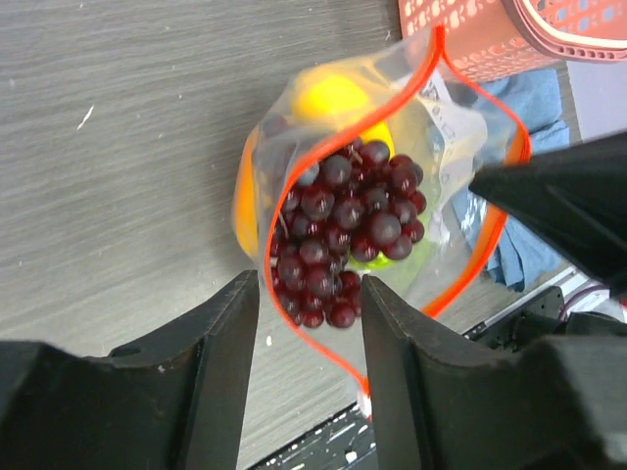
[request] Between the spot at pixel (44, 174) and the spot at pixel (588, 96), which is further from where the shot was taken?
[reply] the spot at pixel (588, 96)
[request] Is the camera more than 0.18 meters away from the spot at pixel (279, 39)?
[reply] yes
[request] I need to know if the spot at pixel (321, 258) is closer than 0.1 meters to the camera.
[reply] no
[request] How far is the spot at pixel (151, 258) from where the picture was taken?
[reply] 0.354 meters
[request] What's the additional depth of the spot at pixel (538, 186) compared with the spot at pixel (214, 410)?
[reply] 0.099 meters
